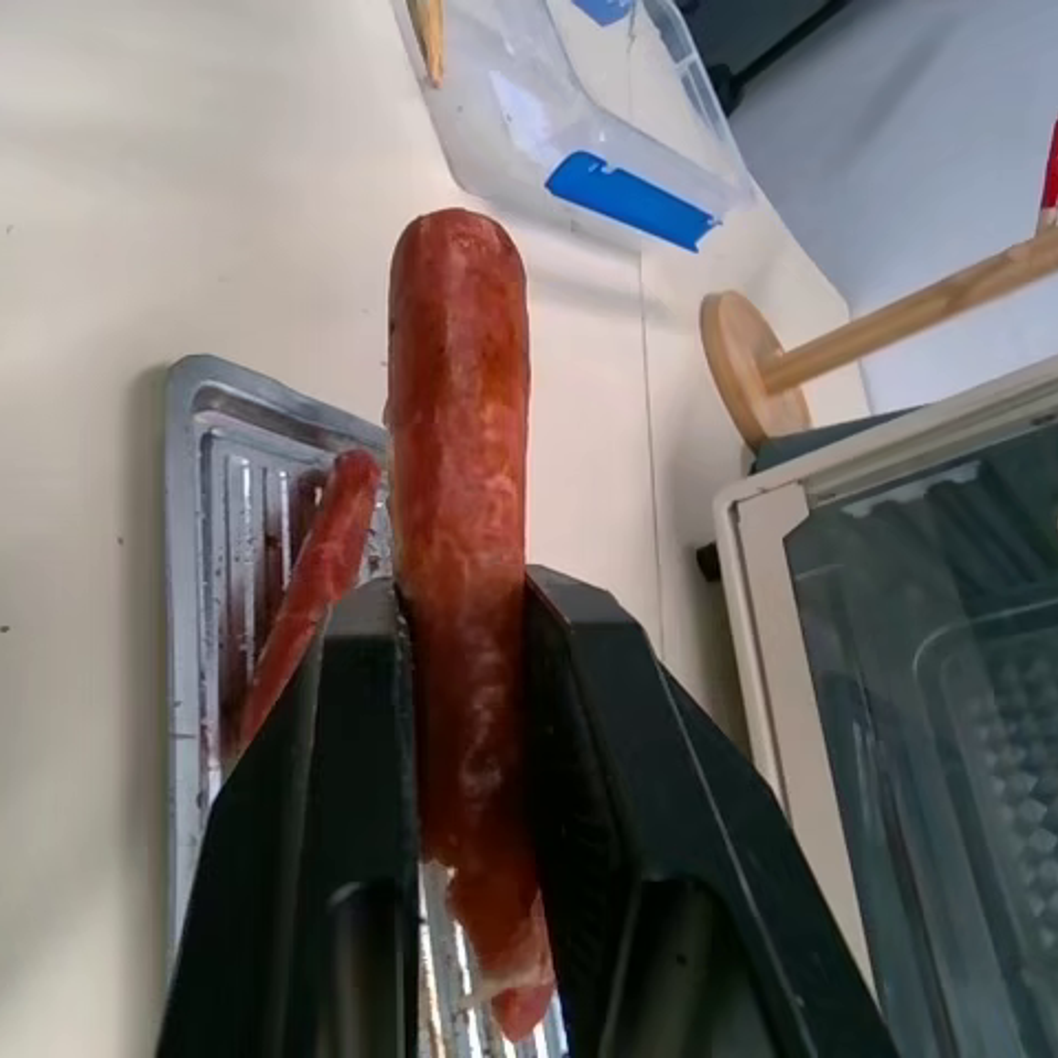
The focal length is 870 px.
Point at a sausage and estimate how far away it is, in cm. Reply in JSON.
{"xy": [457, 408], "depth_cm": 9.0}
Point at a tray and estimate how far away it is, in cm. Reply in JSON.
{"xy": [250, 446], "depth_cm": 21.6}
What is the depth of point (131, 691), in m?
0.175
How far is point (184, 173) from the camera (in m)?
0.238
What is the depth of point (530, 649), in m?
0.084
